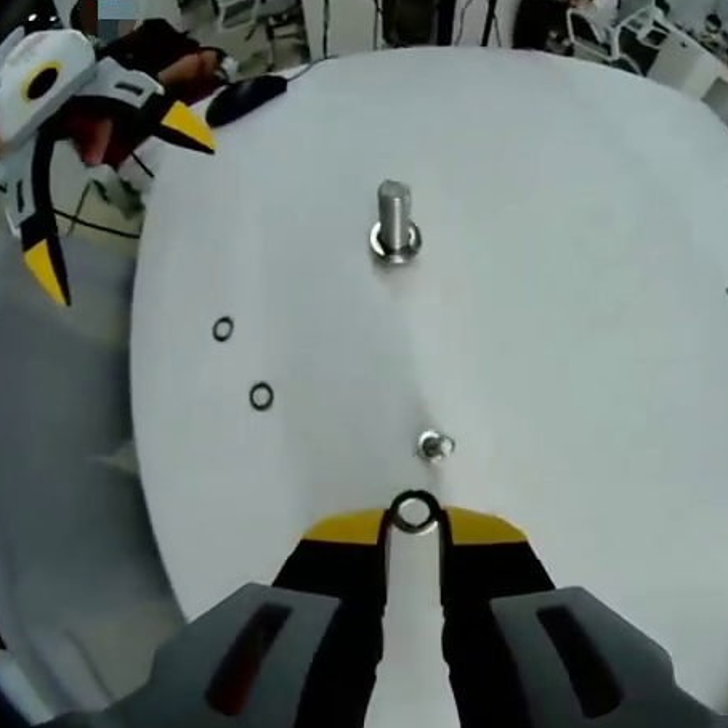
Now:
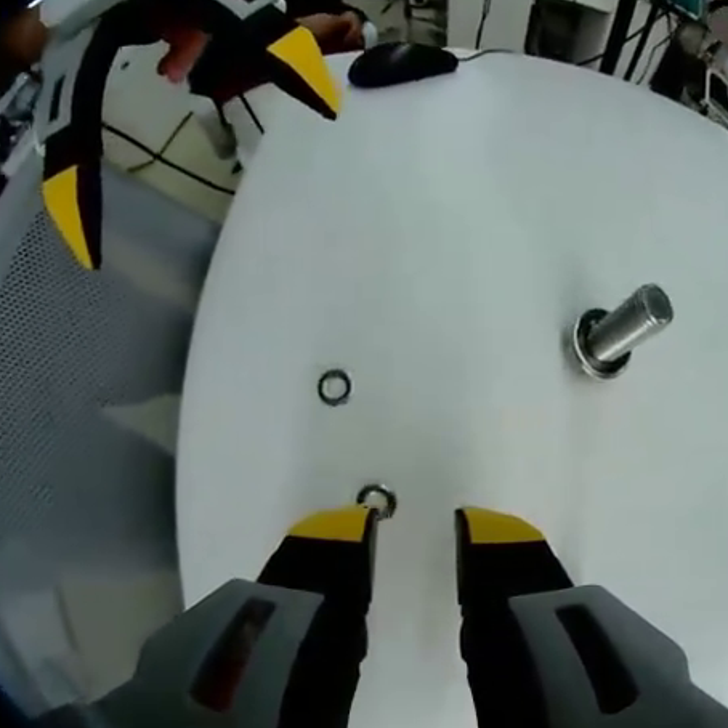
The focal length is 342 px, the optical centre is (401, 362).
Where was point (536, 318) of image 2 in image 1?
[352, 242]
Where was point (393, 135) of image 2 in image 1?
[244, 155]
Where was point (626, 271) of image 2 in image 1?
[425, 190]
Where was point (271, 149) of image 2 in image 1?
[165, 189]
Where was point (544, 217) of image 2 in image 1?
[354, 175]
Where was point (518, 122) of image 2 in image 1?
[336, 114]
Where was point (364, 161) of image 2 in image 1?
[226, 180]
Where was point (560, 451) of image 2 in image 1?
[388, 322]
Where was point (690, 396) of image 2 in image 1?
[506, 260]
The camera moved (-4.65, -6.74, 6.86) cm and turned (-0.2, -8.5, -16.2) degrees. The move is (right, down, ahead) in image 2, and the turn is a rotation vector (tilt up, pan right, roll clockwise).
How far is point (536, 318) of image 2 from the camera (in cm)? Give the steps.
Same point in image 1: (352, 242)
Lens distortion: too large to triangulate
Estimated depth ~ 17.1 cm
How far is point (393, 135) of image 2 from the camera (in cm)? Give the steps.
Same point in image 1: (244, 155)
Lens distortion: too large to triangulate
Estimated depth ~ 21.7 cm
